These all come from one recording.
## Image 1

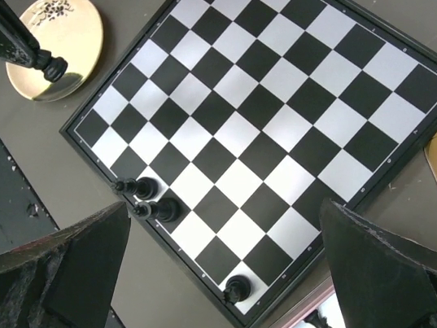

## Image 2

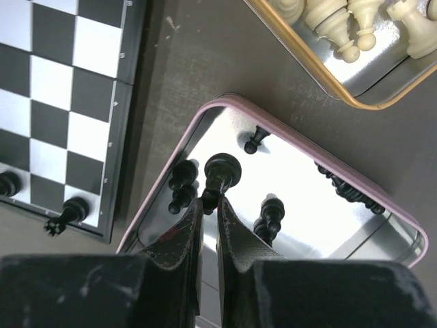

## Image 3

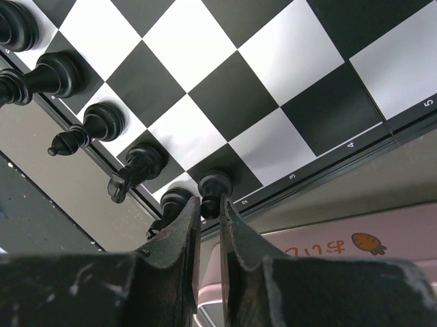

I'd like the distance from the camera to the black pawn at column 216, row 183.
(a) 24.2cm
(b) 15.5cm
(b)
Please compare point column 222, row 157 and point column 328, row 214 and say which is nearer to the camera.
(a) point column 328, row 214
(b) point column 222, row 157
(b)
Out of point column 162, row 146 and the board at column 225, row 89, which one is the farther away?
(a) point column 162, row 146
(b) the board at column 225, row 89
(a)
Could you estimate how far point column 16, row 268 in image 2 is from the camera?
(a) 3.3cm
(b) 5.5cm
(a)
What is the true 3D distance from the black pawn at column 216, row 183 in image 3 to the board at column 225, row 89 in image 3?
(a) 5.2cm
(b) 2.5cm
(a)
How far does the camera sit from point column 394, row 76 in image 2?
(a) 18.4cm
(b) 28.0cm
(a)
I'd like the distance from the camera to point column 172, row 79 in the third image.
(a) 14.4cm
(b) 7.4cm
(a)
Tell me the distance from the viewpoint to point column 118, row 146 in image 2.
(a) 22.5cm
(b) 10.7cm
(a)
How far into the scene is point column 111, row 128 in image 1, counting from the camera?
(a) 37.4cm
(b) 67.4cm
(a)
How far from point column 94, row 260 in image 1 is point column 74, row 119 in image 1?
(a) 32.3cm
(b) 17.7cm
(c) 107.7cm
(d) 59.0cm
(a)
